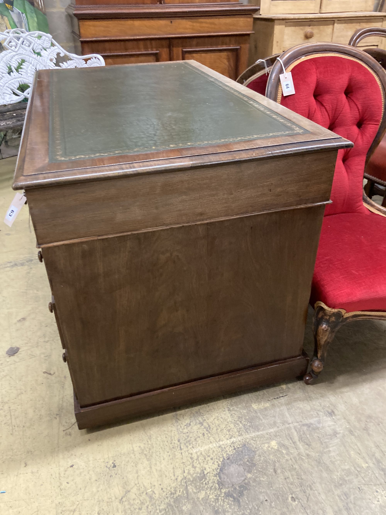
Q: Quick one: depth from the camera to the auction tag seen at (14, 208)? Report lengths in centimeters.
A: ~137.6 cm
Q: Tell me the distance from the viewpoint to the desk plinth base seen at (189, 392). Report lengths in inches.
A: ~59.5 in
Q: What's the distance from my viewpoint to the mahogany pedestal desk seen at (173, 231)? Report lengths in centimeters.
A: ~126.9 cm
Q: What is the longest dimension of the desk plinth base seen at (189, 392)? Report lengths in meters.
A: ~0.620 m
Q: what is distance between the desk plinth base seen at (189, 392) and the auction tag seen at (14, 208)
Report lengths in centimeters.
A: ~64.1 cm
